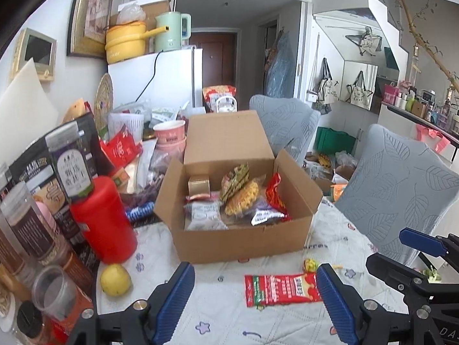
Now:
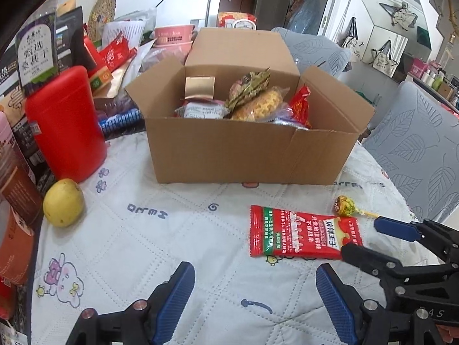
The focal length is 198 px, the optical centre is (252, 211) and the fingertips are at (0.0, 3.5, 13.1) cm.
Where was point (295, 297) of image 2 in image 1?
[275, 327]
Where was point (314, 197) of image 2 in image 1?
[288, 262]
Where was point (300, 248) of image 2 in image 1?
[277, 299]
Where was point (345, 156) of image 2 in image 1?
[305, 231]
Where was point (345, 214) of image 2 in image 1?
[310, 271]
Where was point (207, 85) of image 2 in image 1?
[204, 186]
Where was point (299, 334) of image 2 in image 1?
out of view
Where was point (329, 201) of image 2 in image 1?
[300, 263]
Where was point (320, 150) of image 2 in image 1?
[285, 234]
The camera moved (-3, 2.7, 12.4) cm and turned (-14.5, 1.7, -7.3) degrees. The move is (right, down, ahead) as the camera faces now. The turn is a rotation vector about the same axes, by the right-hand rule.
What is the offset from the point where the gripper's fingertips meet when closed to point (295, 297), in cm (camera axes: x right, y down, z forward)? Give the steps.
Same point in image 1: (275, 327)
Lens distortion: large, but it has little effect on this depth
Without the rotation = (275, 327) rotated by (14.5, -1.7, 7.3) degrees = (257, 269)
Parallax in x = 257 - 295 = -38 px
Pixels from centre = 257 - 252 = 5 px
Depth = (focal length * move right - pixels from centre * move ahead) / parallax = (198 * (-3) - 5 * 12.4) / (-38) = (-594 - 62) / (-38) = -656 / (-38) = 17.3 cm
Right of the camera: about 4.0 cm
Down from the camera: about 8.1 cm
From the fingertips = (right, down, depth) - fingertips = (4.0, 8.1, 17.3) - (0.0, 3.5, 13.1) = (4.0, 4.6, 4.2) cm
Between the fingers? no
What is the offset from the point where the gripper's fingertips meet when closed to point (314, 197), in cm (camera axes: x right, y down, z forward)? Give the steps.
Same point in image 1: (288, 262)
Lens distortion: small
Without the rotation = (288, 262) rotated by (14.5, -1.7, 7.3) degrees = (277, 214)
Parallax in x = 277 - 314 = -37 px
Pixels from centre = 277 - 252 = 25 px
Depth = (focal length * move right - pixels from centre * move ahead) / parallax = (198 * (-3) - 25 * 12.4) / (-37) = (-594 - 310) / (-37) = -904 / (-37) = 24.4 cm
Right of the camera: about 7.8 cm
Down from the camera: about -1.8 cm
From the fingertips = (right, down, depth) - fingertips = (7.8, -1.8, 24.4) - (0.0, 3.5, 13.1) = (7.8, -5.3, 11.3) cm
Between the fingers? no
